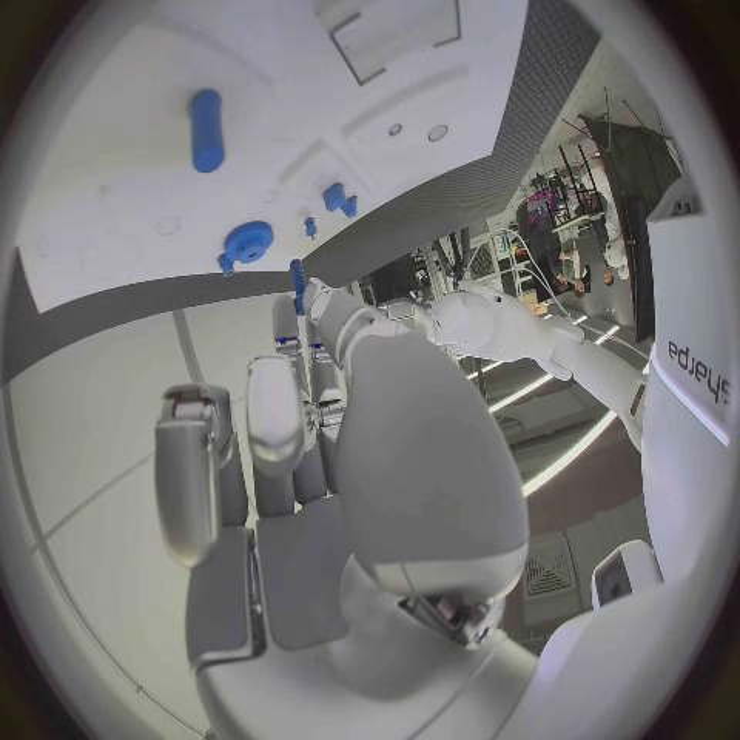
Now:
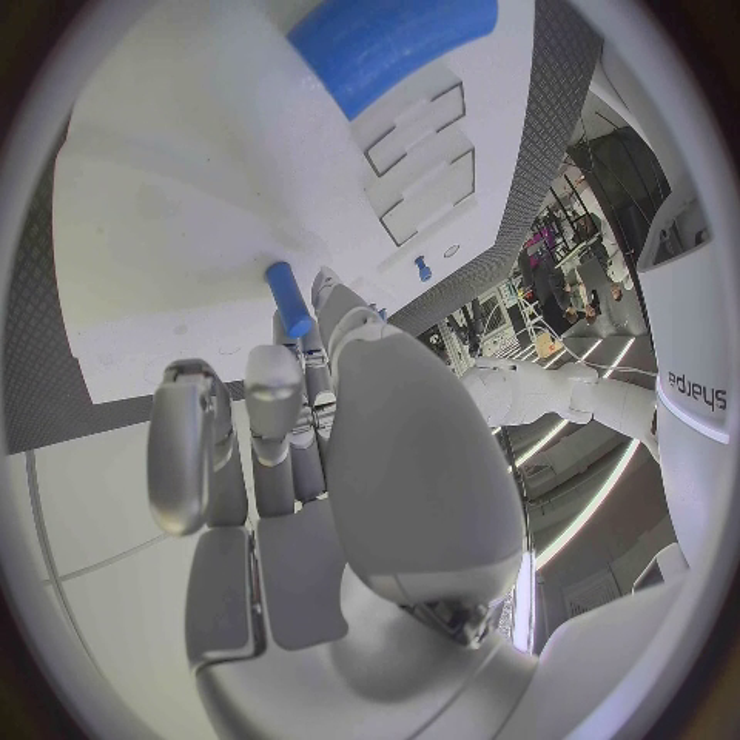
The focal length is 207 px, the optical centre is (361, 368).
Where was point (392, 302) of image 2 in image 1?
[365, 192]
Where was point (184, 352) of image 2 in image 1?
[116, 229]
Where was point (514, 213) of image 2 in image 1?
[516, 121]
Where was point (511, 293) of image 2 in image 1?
[504, 246]
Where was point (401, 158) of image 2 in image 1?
out of view
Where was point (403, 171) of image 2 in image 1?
out of view
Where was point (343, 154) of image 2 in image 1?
out of view
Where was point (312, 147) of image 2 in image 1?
out of view
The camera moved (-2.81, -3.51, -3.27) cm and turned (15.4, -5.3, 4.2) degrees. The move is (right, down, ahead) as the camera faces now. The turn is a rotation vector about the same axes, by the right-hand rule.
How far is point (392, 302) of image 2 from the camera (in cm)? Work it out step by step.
Match in image 1: (365, 192)
Lens distortion: too large to triangulate
Depth ≈ 29.1 cm
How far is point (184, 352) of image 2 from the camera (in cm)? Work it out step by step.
Match in image 1: (116, 229)
Lens distortion: too large to triangulate
Depth ≈ 14.3 cm
